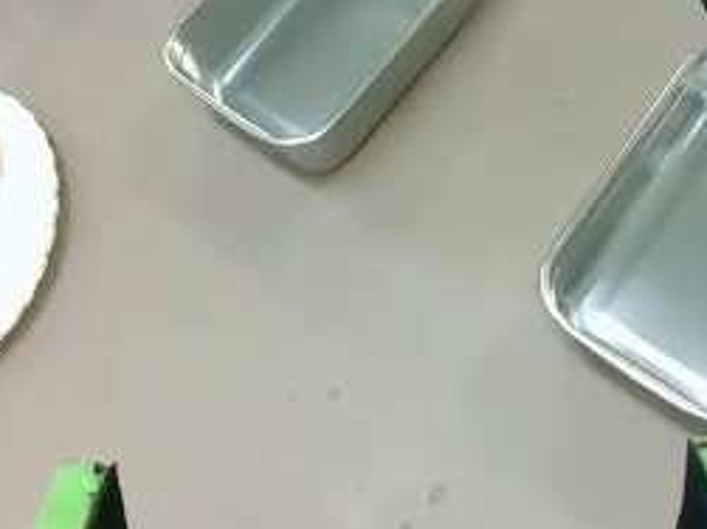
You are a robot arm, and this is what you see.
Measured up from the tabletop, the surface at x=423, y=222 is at 0.0 cm.
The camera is 51.0 cm above the tabletop.
